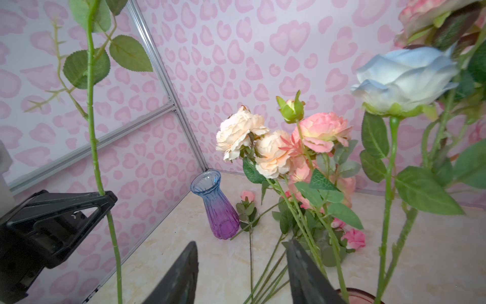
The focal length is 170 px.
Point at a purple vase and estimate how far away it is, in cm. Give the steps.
Position in the image: (223, 219)
Opposite edges: (201, 173), (229, 237)
Span in pixels = sqrt((229 - 201)**2 + (237 - 173)**2) = 70 px
Real span ~ 22.8 cm
Distance = focal length * real span / span in pixels = 170 * 22.8 / 70 = 55.4 cm
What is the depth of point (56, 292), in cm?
56.6
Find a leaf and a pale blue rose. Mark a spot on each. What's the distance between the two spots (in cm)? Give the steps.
Leaf: at (127, 52), depth ~ 20.5 cm
Pale blue rose: at (404, 79), depth ~ 14.1 cm
Offset across the image ~ 27.9 cm
Depth offset = 20.5 - 14.1 = 6.4 cm
Distance = sqrt(offset across the image**2 + depth offset**2) = sqrt(27.9**2 + 6.4**2) = 28.6 cm
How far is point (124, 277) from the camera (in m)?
0.595
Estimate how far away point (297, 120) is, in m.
0.206
